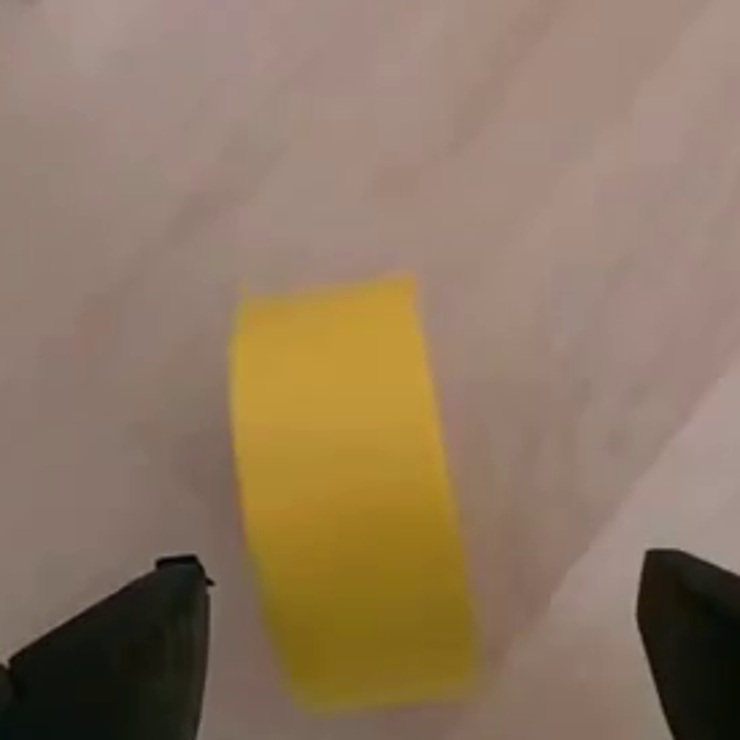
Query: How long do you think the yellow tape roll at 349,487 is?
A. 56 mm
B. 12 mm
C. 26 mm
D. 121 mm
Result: A
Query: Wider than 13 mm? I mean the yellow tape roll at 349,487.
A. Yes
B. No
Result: A
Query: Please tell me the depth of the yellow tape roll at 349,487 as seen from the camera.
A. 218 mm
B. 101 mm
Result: B
